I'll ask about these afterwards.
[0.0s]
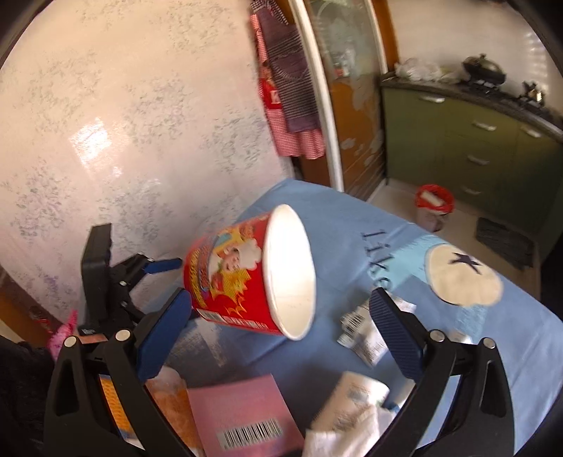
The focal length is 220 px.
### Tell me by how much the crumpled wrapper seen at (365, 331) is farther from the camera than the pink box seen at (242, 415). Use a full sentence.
Subtracting the depth of the pink box seen at (242, 415) from that of the crumpled wrapper seen at (365, 331) gives 2.5 inches.

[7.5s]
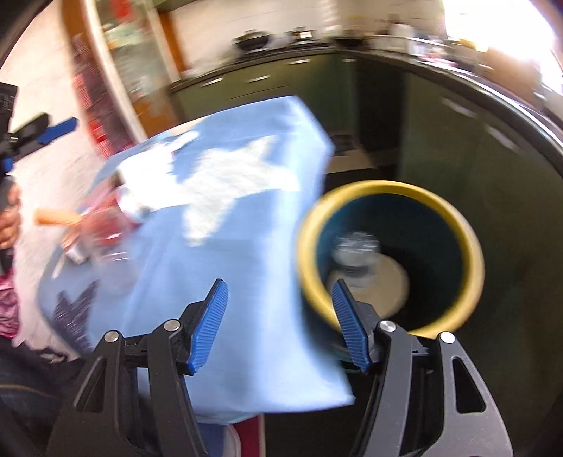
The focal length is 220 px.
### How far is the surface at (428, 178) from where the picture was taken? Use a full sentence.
The camera is separated from the surface at (428, 178) by 25.7 inches.

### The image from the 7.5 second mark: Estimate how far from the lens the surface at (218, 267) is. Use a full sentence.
From the lens, the surface at (218, 267) is about 7.7 inches away.

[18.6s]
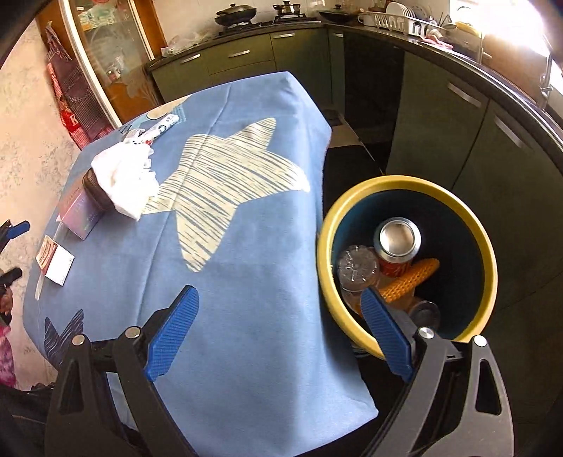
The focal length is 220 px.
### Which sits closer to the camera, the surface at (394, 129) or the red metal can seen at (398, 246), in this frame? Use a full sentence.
Comparing the surface at (394, 129) and the red metal can seen at (398, 246), the smaller distance from the camera belongs to the red metal can seen at (398, 246).

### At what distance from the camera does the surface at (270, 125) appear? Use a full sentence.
The camera sees the surface at (270, 125) at a depth of 10.8 inches.

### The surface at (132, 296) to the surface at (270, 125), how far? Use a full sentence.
In the real scene, the surface at (132, 296) and the surface at (270, 125) are separated by 10.6 inches, point to point.

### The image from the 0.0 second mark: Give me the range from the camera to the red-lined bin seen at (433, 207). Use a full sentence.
From the look of it, the red-lined bin seen at (433, 207) is 37.4 inches from the camera.

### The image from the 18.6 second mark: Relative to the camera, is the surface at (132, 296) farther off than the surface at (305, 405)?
yes

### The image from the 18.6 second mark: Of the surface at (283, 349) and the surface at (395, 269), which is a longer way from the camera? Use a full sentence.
From the camera's viewpoint, the farther of the surface at (283, 349) and the surface at (395, 269) is the surface at (395, 269).

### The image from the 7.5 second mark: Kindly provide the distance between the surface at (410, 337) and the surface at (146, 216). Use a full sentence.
The surface at (146, 216) lies at a distance from the surface at (410, 337) of about 13.3 inches.

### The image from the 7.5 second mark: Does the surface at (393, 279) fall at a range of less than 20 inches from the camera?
yes

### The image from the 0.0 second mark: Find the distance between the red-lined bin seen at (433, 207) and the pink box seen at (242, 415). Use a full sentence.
Going straight from the red-lined bin seen at (433, 207) to the pink box seen at (242, 415) covers 48.1 inches.

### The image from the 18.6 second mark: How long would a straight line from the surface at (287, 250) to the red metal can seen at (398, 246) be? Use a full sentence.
In the real scene, the surface at (287, 250) and the red metal can seen at (398, 246) are separated by 6.2 inches, point to point.

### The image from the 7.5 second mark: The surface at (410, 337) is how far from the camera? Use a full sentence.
The surface at (410, 337) appears at a camera distance of 2.5 inches.

